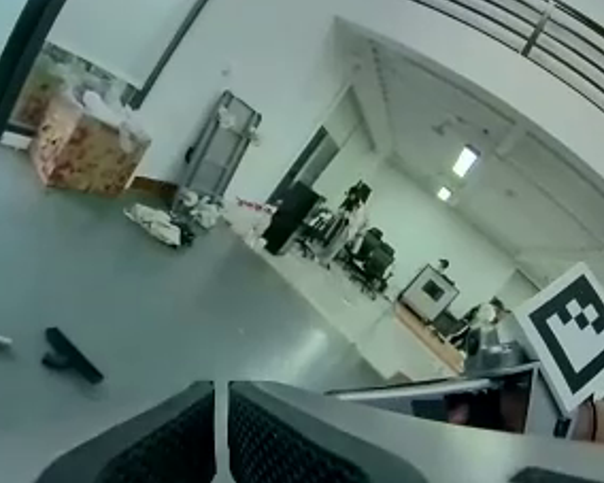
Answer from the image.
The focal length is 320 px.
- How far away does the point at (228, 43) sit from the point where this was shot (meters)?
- Around 2.14 m.
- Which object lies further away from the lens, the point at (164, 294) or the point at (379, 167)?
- That would be the point at (379, 167).
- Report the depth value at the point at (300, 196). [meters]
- Its depth is about 4.52 m.
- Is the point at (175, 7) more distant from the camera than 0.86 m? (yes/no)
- Yes
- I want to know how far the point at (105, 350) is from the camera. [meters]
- Around 0.96 m.
